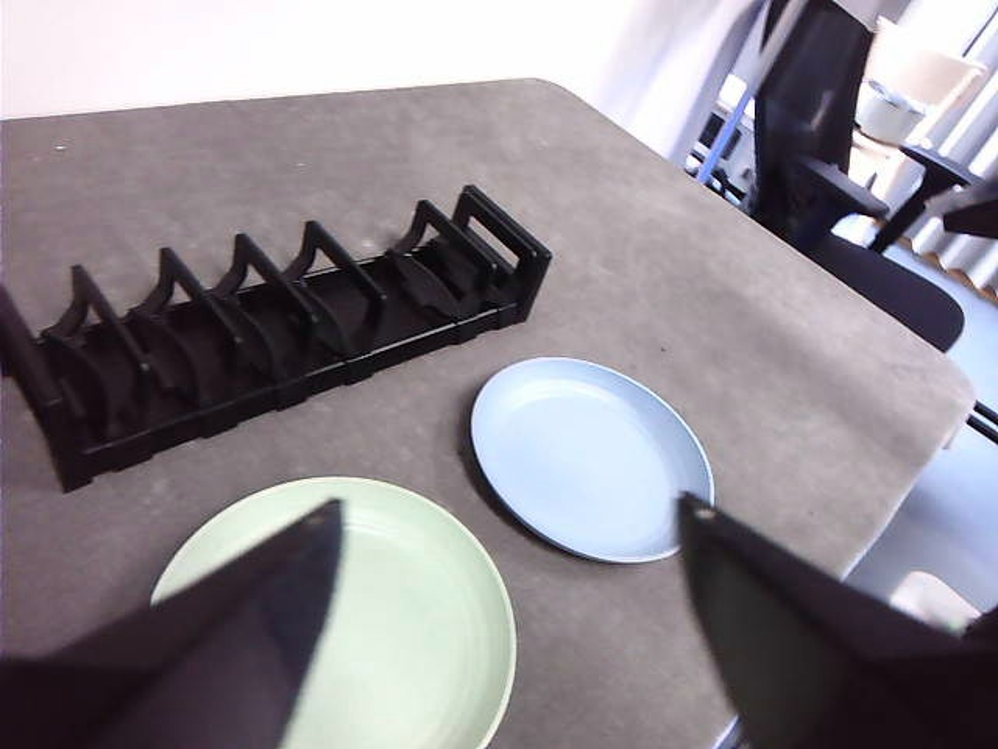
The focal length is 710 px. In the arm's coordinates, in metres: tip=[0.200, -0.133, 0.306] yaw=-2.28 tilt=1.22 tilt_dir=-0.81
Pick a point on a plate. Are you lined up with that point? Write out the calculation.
Plate: pixel (414, 663)
Where the gripper would land if lowered vertically: below the image
Gap right in the image ≈ 0.023 m
Gap up in the image ≈ 0.117 m
Image right, in the arm's axes = (cos(yaw), sin(yaw)) = (cos(-2.28), sin(-2.28)) = (-0.651, -0.759)
Image up, in the arm's axes = (-sin(yaw), cos(yaw)) = (0.759, -0.651)
Move = gap right × image right + gap up × image up = 0.023 × (-0.651, -0.759) + 0.117 × (0.759, -0.651) = (0.074, -0.094) m
Target = tip + move = (0.200, -0.133) + (0.074, -0.094) = (0.274, -0.227) m
Length of the move = √(0.074² + (-0.094)²) = 0.120 m
Lined up (within 0.02 m)? 0.120 ≥ 0.02, so no
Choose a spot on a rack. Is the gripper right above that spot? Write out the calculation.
Rack: pixel (172, 373)
Where the gripper would land if lowered vertically: below the image
Gap right in the image ≈ -0.166 m
Gap up in the image ≈ 0.282 m
Image right, in the arm's axes = (cos(yaw), sin(yaw)) = (cos(-2.28), sin(-2.28)) = (-0.651, -0.759)
Image up, in the arm's axes = (-sin(yaw), cos(yaw)) = (0.759, -0.651)
Move = gap right × image right + gap up × image up = -0.166 × (-0.651, -0.759) + 0.282 × (0.759, -0.651) = (0.322, -0.058) m
Target = tip + move = (0.200, -0.133) + (0.322, -0.058) = (0.522, -0.191) m
Length of the move = √(0.322² + (-0.058)²) = 0.327 m
Lined up (within 0.02 m)? 0.327 ≥ 0.02, so no
